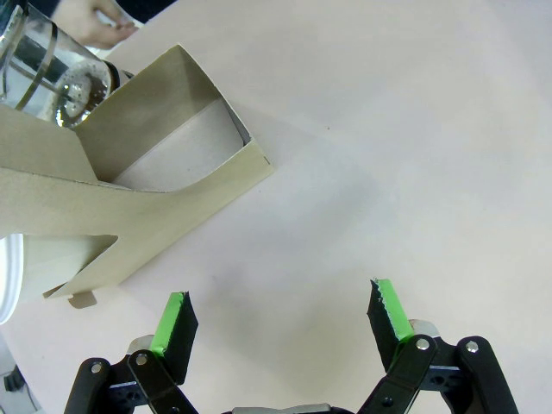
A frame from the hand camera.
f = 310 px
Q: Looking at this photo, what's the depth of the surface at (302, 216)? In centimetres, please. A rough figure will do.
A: 24cm
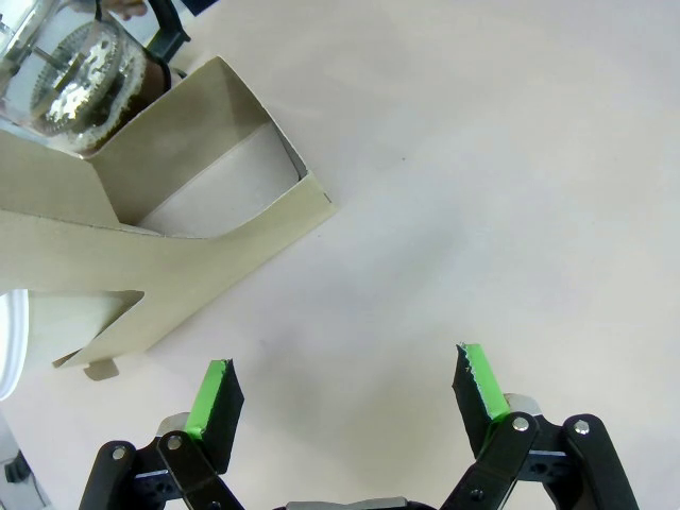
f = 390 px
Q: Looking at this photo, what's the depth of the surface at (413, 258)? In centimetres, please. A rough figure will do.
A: 24cm
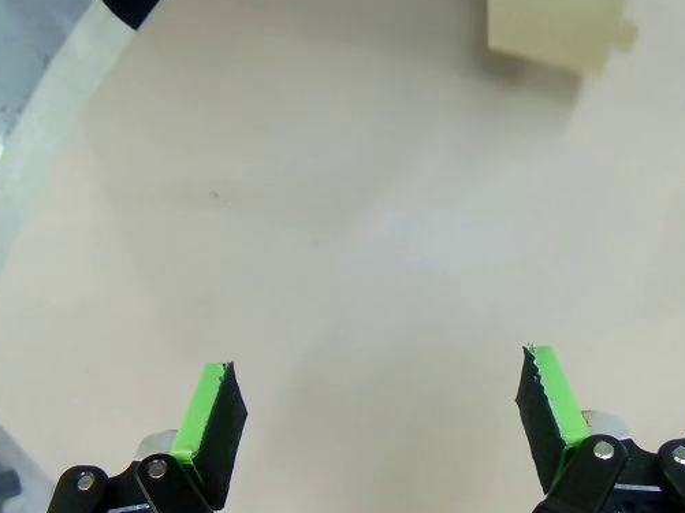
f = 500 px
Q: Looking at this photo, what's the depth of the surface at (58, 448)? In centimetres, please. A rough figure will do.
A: 40cm
